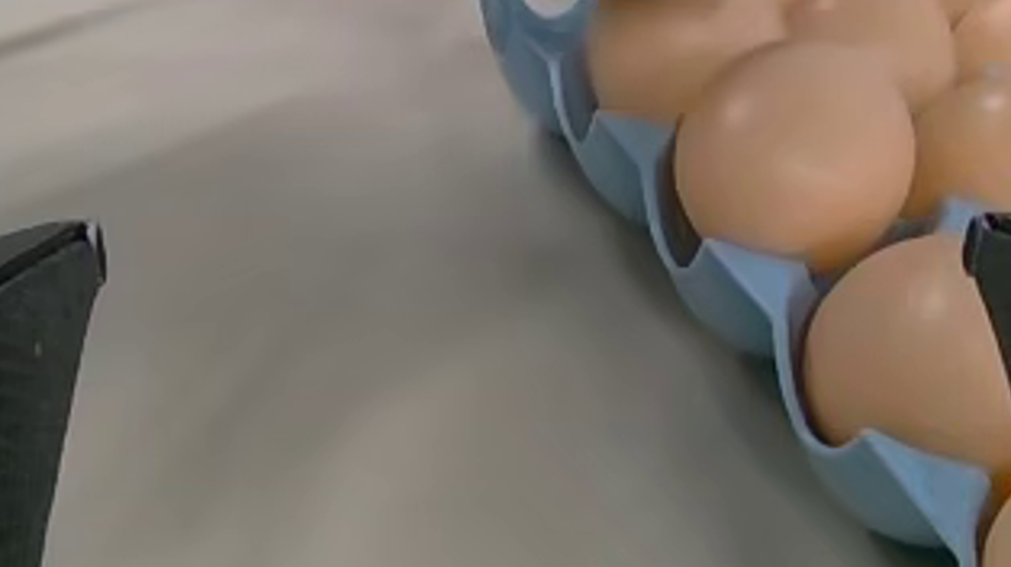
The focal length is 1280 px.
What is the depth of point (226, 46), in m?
0.343
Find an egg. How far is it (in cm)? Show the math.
Position in the image: (793, 149)
Edges: (686, 115), (905, 180)
Size in pixels = √((905 − 686)² + (180 − 115)²) = 228 px
Physical size ≈ 4.0 cm
Distance = focal length × physical size ÷ size in pixels = 1280 × 4.0 ÷ 228 = 22.5 cm
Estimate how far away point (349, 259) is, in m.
0.259
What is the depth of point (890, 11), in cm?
28.2
